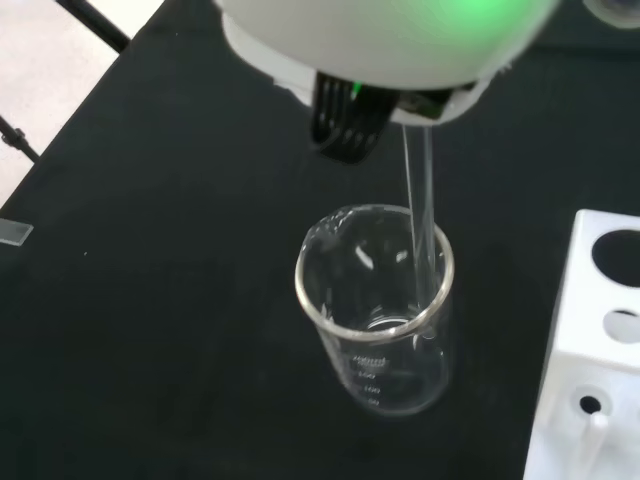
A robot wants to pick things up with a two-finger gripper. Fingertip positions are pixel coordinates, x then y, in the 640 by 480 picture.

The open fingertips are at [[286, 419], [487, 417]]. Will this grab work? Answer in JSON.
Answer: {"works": false, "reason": "misses"}

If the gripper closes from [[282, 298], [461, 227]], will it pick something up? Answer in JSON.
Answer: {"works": true}

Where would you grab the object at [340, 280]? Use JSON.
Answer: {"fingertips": [[286, 252], [462, 226]]}

